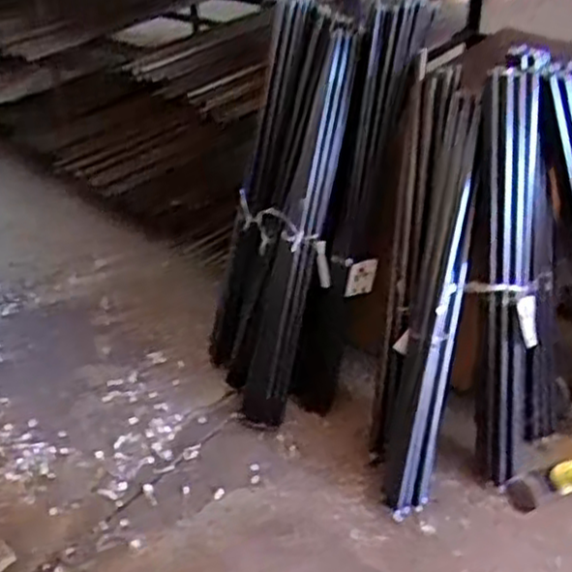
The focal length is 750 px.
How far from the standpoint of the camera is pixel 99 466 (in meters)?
1.687

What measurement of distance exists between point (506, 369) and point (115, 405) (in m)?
0.925

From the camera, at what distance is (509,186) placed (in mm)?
1458

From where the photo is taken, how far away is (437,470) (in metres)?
1.568

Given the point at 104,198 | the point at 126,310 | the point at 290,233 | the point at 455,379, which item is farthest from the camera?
the point at 104,198

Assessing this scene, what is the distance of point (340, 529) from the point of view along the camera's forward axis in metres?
1.522

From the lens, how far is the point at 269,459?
166.1 centimetres

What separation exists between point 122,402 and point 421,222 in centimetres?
85.0

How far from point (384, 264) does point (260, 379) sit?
1.342 feet

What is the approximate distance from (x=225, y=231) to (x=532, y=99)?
3.576ft

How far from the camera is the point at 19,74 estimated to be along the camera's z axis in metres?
2.636

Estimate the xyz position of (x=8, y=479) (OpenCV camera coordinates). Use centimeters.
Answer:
(-61.4, 42.7, 164.4)

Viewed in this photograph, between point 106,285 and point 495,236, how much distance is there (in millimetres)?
1253

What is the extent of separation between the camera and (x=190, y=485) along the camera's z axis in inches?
63.87

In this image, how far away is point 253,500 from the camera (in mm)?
1580

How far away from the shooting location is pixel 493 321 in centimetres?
149.9

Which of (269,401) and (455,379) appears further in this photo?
(269,401)

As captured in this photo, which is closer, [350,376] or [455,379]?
[455,379]

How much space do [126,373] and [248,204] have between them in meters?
0.542

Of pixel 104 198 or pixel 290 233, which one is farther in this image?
pixel 104 198

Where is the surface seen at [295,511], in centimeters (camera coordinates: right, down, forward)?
(2.0, 47.3, 156.0)

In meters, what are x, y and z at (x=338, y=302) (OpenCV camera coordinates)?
(0.119, 0.038, 1.727)

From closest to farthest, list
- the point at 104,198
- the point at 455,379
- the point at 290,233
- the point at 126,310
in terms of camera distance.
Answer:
the point at 455,379 → the point at 290,233 → the point at 126,310 → the point at 104,198
